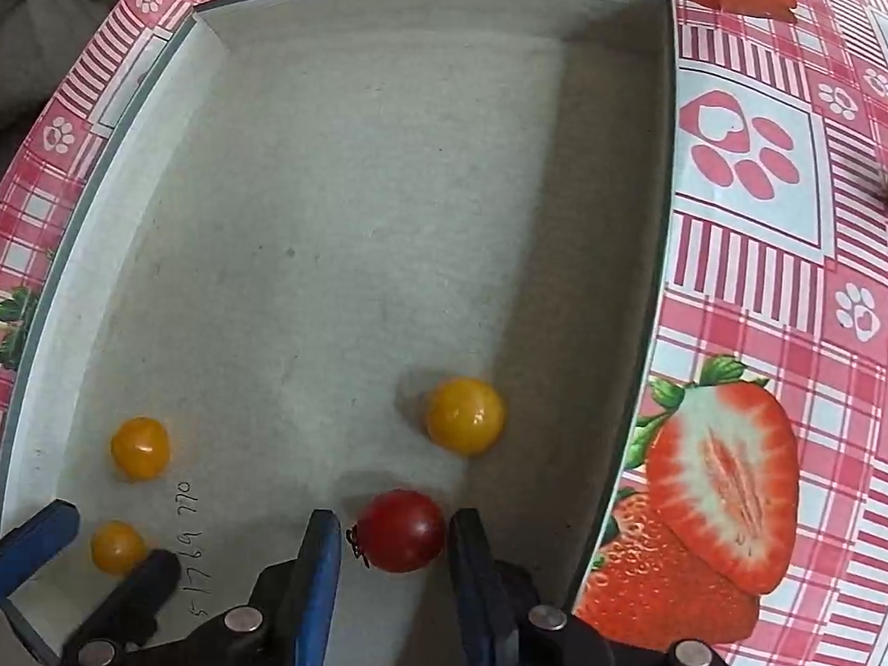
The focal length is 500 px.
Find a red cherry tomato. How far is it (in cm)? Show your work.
Pixel: (402, 530)
Opposite edges: (363, 508), (439, 556)
Apparent size = √((439 − 363)² + (556 − 508)²) = 90 px
Real size ≈ 2.2 cm
Depth = focal length × real size / apparent size = 500 × 2.2 / 90 = 12.2 cm
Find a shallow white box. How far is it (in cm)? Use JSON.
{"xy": [364, 174], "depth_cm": 15.6}
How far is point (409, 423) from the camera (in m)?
0.137
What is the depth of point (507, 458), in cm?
12.7
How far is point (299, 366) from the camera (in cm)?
15.1
